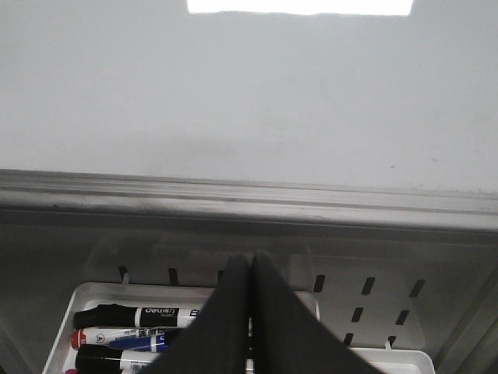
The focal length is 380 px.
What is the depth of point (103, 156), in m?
0.202
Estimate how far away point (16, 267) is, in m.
0.311
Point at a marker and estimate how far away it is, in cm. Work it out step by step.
Pixel: (118, 315)
Endpoints: (137, 307), (137, 326)
Size in the image = 326 − 307 = 19 px
Actual size ≈ 1.4 cm
Distance from the camera = focal length × actual size ÷ size in the image = 380 × 1.4 ÷ 19 = 28.0 cm
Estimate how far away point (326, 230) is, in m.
0.202
